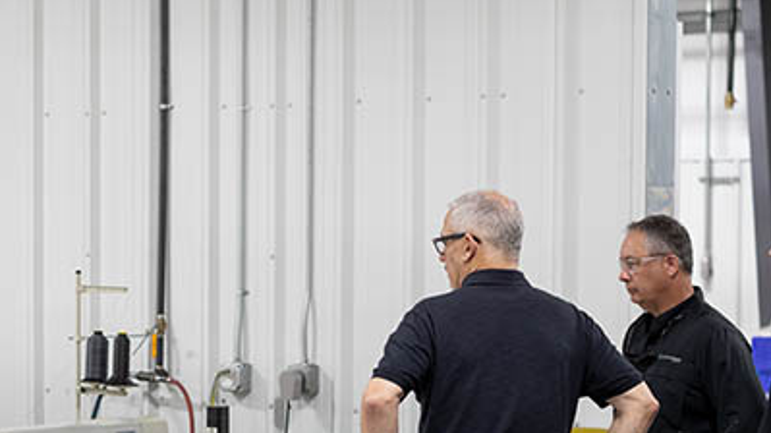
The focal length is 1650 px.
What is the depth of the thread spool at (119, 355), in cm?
589.5
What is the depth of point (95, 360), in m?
5.867
